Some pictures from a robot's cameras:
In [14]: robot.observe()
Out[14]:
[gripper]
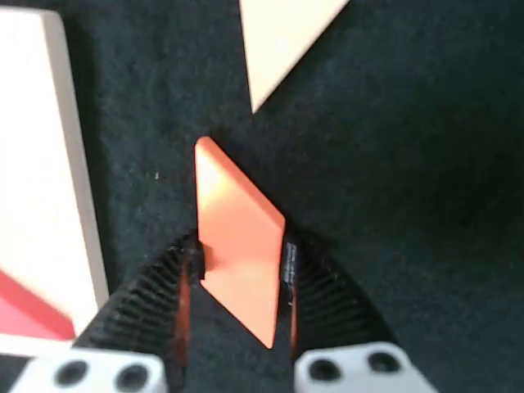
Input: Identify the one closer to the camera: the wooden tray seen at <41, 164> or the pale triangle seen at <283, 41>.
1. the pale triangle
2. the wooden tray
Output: 1
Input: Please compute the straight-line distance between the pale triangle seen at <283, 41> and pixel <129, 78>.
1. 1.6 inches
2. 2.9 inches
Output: 1
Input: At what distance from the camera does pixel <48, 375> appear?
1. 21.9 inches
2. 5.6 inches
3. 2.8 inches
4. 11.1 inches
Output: 3
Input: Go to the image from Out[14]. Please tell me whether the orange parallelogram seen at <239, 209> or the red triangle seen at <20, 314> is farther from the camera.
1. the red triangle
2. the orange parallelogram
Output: 1
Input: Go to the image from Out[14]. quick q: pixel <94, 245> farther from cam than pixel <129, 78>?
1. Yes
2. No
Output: 1
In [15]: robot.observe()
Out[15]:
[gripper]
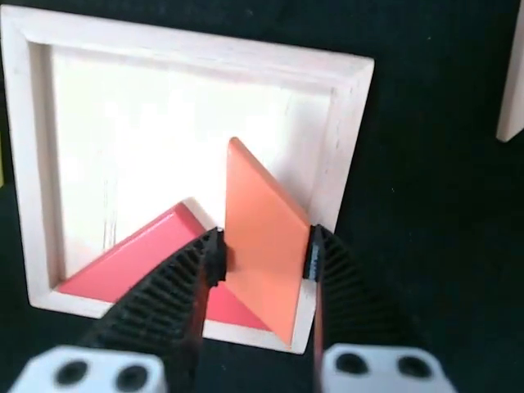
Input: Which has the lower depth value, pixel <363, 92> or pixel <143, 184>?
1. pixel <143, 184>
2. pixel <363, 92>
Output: 2
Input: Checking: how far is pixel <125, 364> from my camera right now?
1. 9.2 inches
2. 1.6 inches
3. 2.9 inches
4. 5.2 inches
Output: 3
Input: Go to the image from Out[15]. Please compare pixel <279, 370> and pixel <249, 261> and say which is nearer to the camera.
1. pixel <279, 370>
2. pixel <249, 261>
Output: 2
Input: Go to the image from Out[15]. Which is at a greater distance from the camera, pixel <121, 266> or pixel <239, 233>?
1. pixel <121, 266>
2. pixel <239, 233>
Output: 1
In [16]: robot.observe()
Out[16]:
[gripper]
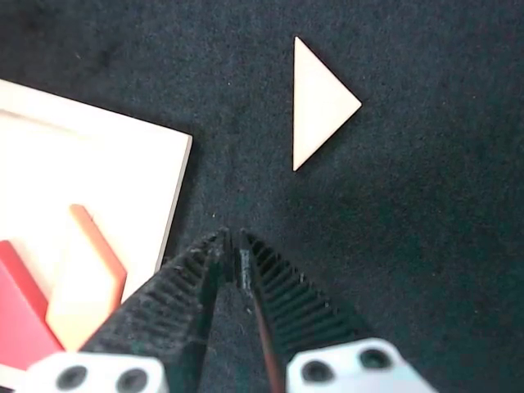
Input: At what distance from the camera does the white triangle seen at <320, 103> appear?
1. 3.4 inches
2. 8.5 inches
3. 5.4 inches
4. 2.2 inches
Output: 3
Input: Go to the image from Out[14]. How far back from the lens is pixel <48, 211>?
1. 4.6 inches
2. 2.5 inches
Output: 1
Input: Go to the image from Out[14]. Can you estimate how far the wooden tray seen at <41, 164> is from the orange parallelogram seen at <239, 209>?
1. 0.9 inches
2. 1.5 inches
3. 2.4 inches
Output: 3
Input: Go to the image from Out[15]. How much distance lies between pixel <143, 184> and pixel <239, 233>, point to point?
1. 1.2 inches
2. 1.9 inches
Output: 2
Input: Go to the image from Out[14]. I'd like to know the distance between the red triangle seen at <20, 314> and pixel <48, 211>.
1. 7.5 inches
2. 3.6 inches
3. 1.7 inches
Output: 3
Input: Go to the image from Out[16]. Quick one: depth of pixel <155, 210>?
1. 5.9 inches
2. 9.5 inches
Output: 1
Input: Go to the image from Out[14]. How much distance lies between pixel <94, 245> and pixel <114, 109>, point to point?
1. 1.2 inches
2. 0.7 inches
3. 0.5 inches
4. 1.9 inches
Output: 4
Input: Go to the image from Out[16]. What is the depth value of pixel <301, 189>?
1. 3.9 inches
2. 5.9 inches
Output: 2
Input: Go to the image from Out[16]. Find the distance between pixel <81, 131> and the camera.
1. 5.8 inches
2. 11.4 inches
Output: 1
